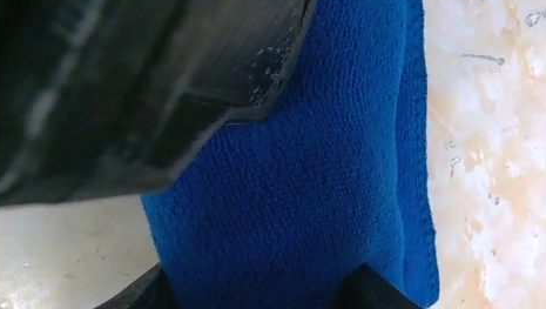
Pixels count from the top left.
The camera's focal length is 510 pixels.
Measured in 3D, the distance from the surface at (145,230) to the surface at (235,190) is 53 mm.
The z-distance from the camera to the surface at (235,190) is 109 mm.
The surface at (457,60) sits 174 mm from the camera.
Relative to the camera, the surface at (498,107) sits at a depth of 185 mm.
